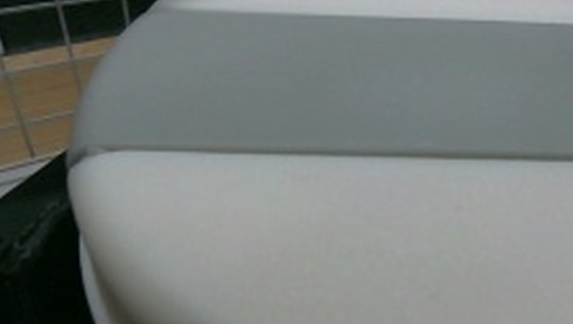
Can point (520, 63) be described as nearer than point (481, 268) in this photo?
No

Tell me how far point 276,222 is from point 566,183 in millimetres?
34

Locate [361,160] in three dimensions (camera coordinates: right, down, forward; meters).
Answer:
(0.009, 0.000, 0.064)

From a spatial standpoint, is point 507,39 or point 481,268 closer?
point 481,268

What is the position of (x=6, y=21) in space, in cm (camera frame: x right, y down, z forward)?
(-76.7, -38.9, 168.1)

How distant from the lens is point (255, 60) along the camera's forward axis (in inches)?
3.04

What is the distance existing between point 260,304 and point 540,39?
0.188 ft

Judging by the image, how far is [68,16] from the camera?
173.1 cm

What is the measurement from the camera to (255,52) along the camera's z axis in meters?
0.08

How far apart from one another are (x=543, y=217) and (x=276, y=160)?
31mm

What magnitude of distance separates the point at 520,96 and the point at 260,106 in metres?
0.03

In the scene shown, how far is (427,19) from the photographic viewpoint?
0.272ft

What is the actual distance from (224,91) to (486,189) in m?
0.04

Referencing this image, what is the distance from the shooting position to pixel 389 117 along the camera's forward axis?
0.07 m

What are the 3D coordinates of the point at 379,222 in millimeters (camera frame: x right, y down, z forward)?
(10, 6, 59)

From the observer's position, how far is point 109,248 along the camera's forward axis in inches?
2.39

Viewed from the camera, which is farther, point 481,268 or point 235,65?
point 235,65

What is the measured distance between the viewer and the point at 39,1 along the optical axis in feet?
5.95

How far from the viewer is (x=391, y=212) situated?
0.195 feet

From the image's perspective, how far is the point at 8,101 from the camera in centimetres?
32.2

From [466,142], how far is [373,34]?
0.02 metres
